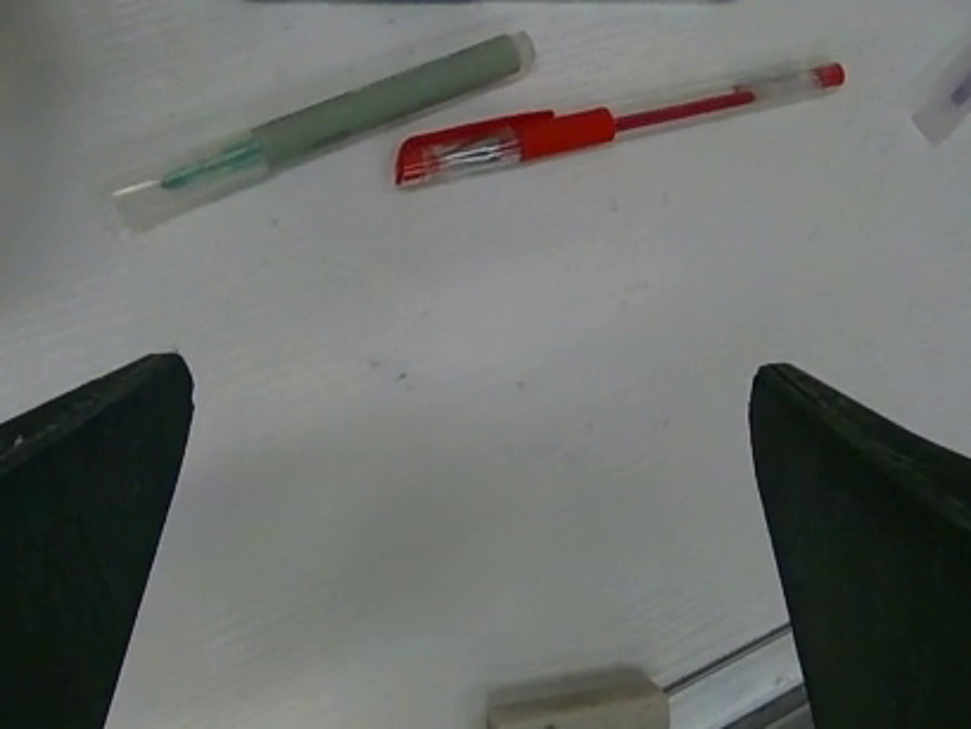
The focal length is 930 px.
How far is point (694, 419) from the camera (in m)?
0.286
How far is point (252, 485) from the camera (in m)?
0.245
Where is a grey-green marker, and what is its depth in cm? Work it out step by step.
Location: (274, 148)
Edge pixels: (161, 189), (533, 47)
Size in the image = √((533 − 161)² + (189 − 47)²) = 398 px
Actual size ≈ 10.8 cm
Depth = focal length × actual size / size in the image = 930 × 10.8 / 398 = 25.2 cm
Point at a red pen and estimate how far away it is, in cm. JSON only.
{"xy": [516, 138], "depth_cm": 25.8}
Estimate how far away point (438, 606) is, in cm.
26.2
